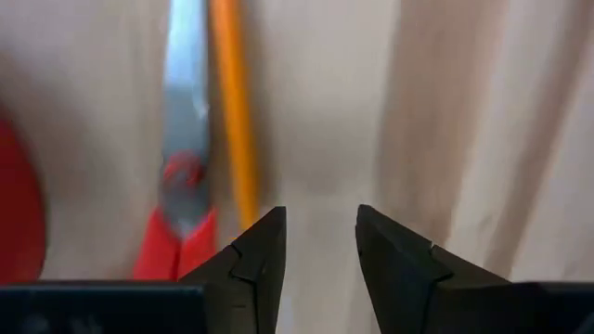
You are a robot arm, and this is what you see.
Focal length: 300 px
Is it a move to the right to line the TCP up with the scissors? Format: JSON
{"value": false}
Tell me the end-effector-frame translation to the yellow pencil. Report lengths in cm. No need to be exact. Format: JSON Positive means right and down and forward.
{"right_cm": -3, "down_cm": -4, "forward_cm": 0}
